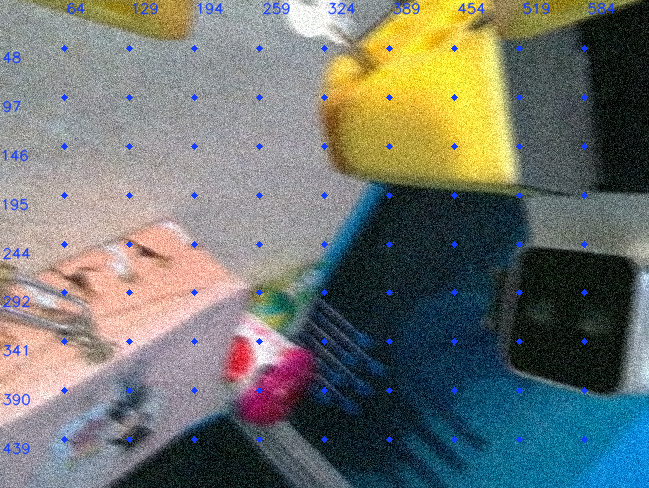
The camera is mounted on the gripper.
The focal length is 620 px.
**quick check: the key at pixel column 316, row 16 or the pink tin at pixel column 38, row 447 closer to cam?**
The key, I think.

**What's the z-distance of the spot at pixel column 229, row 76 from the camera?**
Roughly 422 mm.

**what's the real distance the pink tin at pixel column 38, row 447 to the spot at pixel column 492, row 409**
The distance is about 564 mm.

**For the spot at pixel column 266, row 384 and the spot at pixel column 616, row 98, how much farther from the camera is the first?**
The spot at pixel column 266, row 384 sits 440 mm further back.

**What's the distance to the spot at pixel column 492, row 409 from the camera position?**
Around 777 mm.

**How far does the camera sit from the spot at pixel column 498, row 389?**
Depth: 770 mm.

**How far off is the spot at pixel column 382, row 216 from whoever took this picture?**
Maybe 832 mm.

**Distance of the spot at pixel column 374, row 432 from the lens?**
That's 857 mm.

